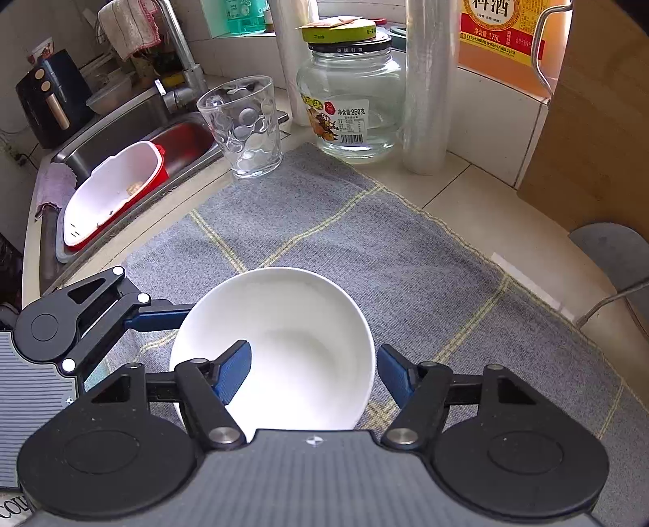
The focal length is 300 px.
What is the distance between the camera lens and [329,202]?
0.274m

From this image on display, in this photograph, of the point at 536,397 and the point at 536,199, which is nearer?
the point at 536,397

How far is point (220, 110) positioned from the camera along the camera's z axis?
0.241m

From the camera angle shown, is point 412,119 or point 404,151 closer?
point 412,119

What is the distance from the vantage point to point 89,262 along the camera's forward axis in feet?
0.958

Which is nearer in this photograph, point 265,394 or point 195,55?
point 265,394

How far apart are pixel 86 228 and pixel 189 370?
48.3 centimetres

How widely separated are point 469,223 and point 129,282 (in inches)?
10.81

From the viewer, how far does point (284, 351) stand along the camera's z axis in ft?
0.536

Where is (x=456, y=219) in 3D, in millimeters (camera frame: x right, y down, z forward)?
(130, -53, 251)

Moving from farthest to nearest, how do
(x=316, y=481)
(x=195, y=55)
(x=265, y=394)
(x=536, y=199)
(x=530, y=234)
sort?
(x=195, y=55), (x=530, y=234), (x=536, y=199), (x=265, y=394), (x=316, y=481)

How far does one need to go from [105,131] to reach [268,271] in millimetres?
846

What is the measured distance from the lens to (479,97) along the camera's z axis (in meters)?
0.227

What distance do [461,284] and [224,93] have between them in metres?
0.300

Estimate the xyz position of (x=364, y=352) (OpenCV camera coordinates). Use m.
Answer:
(0.023, 0.034, 0.130)

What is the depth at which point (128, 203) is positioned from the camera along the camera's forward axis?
33.8cm

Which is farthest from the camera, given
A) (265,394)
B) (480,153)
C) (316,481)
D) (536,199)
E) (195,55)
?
(195,55)

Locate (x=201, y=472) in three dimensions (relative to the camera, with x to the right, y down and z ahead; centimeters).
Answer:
(-2.1, 3.6, 4.5)

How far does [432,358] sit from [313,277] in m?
0.100

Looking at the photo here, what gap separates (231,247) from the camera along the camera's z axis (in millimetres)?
258

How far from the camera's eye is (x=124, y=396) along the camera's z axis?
0.240 feet

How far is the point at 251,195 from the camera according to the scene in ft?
0.966

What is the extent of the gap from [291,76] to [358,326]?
320 millimetres
